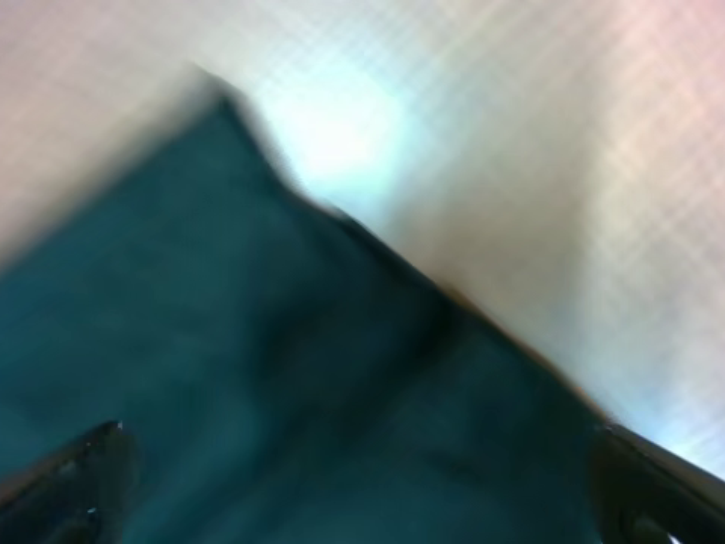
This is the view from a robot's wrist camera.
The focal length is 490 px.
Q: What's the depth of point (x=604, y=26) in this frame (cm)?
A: 16.3 cm
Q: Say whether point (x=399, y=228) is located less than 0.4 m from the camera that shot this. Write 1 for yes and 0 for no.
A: 1
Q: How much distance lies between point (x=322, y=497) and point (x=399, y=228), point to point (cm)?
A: 11.5 cm
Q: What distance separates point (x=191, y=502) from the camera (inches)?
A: 8.2 in
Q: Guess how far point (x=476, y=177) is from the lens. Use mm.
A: 176 mm
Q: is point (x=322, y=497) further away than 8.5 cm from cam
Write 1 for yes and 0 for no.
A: 1
